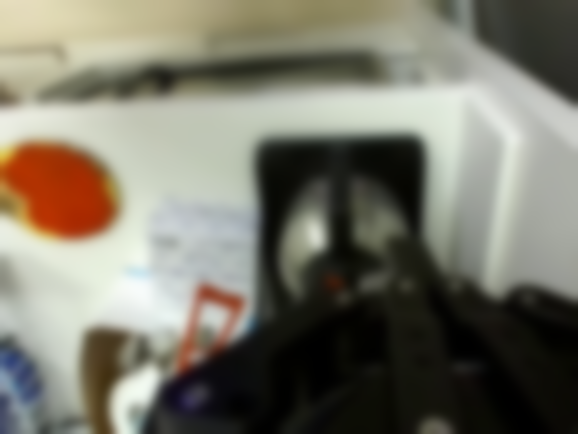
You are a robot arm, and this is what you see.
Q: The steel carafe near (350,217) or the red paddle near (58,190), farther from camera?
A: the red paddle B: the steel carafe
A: A
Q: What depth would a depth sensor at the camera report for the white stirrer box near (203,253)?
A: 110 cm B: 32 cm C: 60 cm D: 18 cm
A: C
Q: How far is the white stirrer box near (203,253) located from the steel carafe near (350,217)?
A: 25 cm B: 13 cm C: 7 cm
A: A
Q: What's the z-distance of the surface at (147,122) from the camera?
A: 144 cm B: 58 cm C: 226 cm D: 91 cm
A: B
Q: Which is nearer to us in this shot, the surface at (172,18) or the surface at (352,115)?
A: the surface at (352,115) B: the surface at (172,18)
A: A
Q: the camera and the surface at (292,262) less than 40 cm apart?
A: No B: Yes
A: A
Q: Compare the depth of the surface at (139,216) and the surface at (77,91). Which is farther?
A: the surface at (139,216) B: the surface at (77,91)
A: B
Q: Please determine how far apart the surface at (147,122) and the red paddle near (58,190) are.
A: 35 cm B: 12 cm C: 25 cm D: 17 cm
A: D
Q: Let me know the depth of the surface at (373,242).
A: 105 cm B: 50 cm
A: B
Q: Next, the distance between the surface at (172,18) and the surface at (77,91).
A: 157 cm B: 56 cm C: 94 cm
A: B
